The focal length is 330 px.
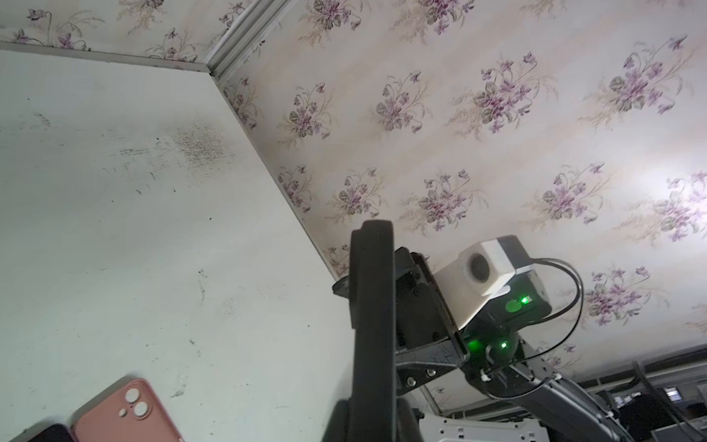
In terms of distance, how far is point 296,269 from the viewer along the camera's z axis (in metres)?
0.707

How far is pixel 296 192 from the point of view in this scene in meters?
0.871

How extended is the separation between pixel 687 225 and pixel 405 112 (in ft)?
1.883

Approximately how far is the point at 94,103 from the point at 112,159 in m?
0.091

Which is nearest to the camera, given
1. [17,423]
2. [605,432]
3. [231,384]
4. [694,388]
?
[17,423]

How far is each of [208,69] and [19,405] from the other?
68.4cm

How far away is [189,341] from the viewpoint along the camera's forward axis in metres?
0.476

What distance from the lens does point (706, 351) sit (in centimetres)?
61.2

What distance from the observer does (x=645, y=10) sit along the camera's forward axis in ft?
1.746

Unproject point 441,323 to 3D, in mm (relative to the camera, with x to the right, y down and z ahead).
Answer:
(74, 81, 275)

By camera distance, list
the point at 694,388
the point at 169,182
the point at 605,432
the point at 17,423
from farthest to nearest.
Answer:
the point at 694,388 > the point at 169,182 > the point at 605,432 > the point at 17,423

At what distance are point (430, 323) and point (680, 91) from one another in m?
0.629

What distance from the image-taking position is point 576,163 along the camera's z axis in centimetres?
62.8

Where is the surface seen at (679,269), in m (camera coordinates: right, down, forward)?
(0.630, 0.088, 0.607)

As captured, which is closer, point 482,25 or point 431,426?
point 431,426

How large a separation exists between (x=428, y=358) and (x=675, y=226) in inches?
25.65

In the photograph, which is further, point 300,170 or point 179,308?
point 300,170

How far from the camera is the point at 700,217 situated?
0.574 m

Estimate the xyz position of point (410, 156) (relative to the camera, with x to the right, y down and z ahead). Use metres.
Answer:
(0.129, -0.133, 0.743)

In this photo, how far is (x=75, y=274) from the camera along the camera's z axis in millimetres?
410

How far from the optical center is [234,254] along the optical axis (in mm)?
600

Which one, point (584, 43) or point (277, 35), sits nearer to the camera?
point (584, 43)

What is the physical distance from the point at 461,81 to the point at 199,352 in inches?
25.17
